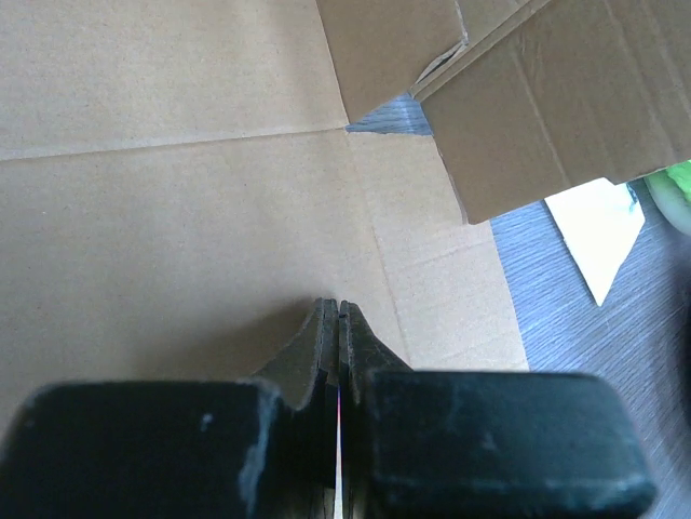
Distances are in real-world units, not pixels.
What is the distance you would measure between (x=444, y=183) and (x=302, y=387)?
5.55 inches

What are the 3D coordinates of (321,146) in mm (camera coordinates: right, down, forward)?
(-10, -44, 162)

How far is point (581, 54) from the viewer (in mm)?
136

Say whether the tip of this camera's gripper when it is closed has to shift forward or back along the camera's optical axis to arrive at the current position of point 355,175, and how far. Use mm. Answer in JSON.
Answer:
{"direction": "forward", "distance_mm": 20}

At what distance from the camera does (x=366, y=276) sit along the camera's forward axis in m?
0.165

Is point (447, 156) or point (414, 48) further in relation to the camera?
point (447, 156)

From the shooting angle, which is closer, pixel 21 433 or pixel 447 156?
pixel 21 433

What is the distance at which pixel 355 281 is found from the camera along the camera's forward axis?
0.533 feet

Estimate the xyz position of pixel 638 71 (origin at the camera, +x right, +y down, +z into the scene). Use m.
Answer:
(0.088, -0.057, 0.127)

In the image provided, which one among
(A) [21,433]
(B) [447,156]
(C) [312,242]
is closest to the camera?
(A) [21,433]

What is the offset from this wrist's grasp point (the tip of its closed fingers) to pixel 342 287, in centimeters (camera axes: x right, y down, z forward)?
(0.2, -0.9, 1.0)

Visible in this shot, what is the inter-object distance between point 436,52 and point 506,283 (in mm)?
117

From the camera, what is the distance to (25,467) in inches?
1.18

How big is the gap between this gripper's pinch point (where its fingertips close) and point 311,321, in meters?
0.028

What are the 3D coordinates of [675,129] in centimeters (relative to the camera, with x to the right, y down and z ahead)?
(9.9, -4.0, 12.6)

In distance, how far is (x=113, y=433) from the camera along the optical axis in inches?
1.24

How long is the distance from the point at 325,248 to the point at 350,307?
2.9 cm

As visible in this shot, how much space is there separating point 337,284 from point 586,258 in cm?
18.0

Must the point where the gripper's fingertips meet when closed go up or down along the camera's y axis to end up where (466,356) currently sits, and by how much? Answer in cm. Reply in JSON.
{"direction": "down", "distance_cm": 2.3}

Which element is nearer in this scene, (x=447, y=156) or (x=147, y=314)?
(x=147, y=314)

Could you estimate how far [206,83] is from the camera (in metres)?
0.142

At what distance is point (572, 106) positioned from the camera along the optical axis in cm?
14.5

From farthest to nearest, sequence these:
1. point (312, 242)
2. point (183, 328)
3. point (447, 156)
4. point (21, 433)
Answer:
point (447, 156), point (312, 242), point (183, 328), point (21, 433)

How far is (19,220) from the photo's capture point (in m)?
0.111

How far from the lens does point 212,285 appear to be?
0.441ft

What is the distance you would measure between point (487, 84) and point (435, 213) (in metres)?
0.055

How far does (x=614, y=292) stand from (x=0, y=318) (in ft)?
1.030
